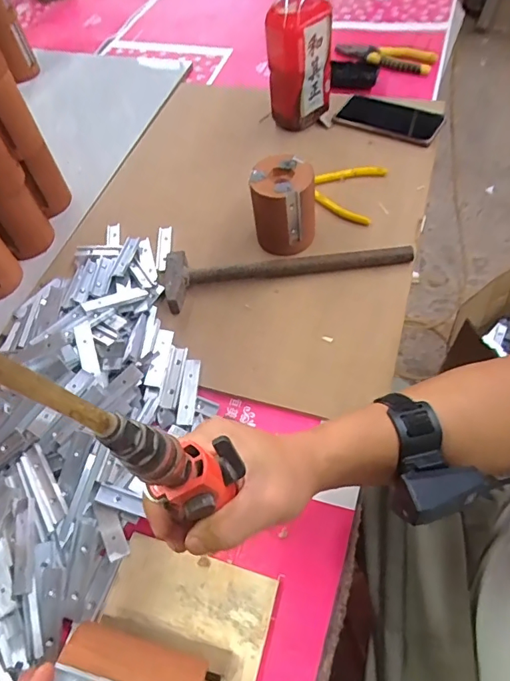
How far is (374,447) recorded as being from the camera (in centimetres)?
36.2

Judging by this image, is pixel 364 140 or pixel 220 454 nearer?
pixel 220 454

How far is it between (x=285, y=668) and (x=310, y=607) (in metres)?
0.049

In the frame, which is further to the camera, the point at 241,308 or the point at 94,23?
the point at 94,23

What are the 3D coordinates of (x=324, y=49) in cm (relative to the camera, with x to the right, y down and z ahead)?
(9.8, -41.0, 66.0)

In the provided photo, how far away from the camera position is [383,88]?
0.842 m

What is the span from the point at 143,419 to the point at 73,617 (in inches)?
7.25

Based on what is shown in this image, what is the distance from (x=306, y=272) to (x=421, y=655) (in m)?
0.418

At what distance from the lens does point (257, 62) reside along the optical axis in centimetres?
86.6

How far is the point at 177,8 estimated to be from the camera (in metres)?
0.995

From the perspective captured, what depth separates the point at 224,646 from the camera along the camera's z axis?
0.393 meters

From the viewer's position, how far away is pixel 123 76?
87.8 cm

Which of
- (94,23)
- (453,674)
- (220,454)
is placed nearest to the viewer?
(220,454)

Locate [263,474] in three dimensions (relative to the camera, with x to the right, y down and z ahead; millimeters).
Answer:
(6, 89, 311)

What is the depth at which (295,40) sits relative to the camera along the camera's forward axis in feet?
2.072

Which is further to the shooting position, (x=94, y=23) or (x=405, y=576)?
(x=94, y=23)

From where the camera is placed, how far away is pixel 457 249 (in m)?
1.388

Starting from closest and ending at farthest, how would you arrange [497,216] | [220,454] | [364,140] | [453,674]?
[220,454] → [453,674] → [364,140] → [497,216]

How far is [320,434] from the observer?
365 mm

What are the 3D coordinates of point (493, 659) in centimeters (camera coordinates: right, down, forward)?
(19.5, 26.1, 38.3)

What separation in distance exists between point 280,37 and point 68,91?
18.03 inches

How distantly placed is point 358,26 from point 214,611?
3.379ft

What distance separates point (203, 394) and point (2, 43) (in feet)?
2.566
